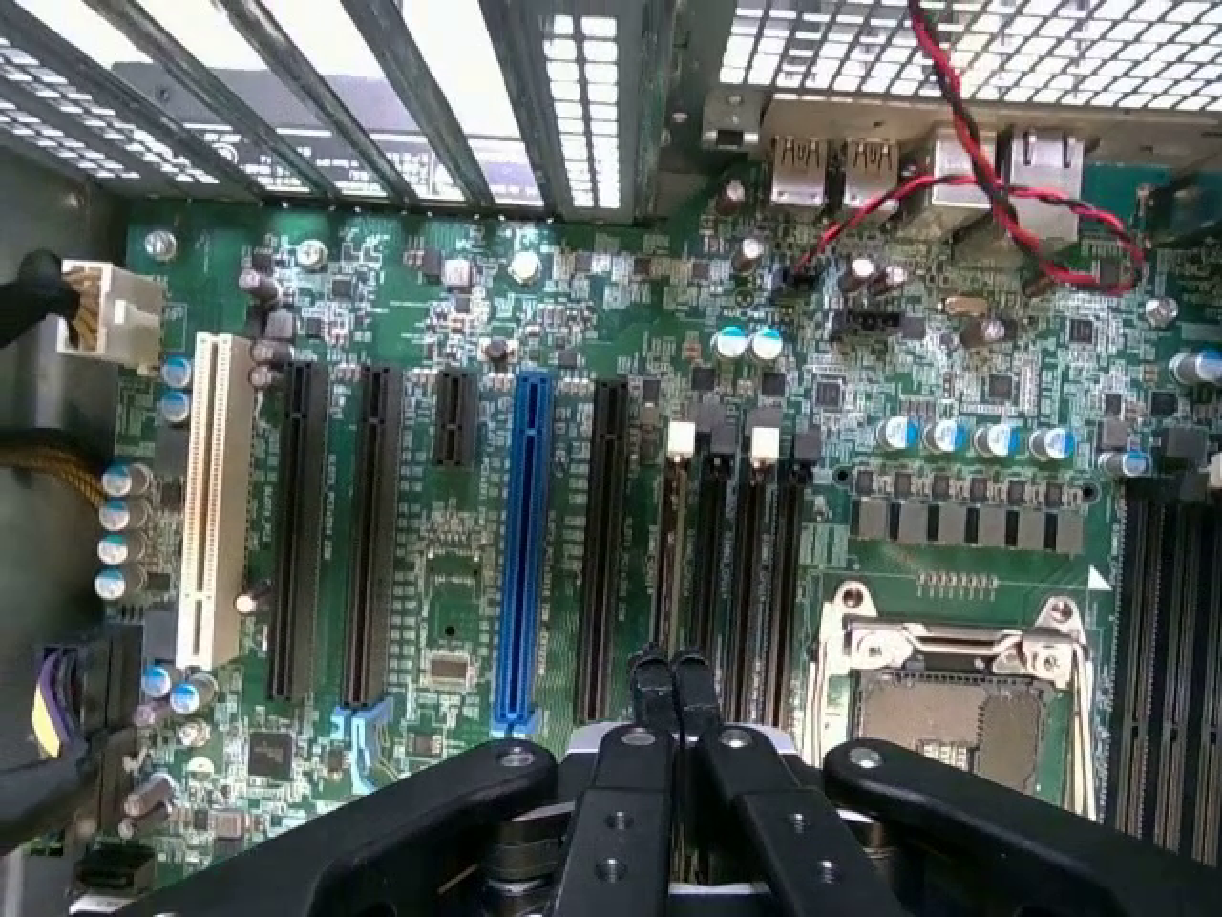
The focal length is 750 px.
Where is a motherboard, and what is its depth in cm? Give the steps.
Position in the image: (468, 459)
Endpoints: (147, 543), (1123, 491)
Span in the image = √((1123 − 147)² + (543 − 491)²) = 977 px
Physical span ≈ 26.6 cm
Distance = focal length × physical span / span in the image = 750 × 26.6 / 977 = 20.4 cm
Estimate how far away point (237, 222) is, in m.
0.204
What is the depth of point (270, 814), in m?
0.206
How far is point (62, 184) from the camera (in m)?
0.189
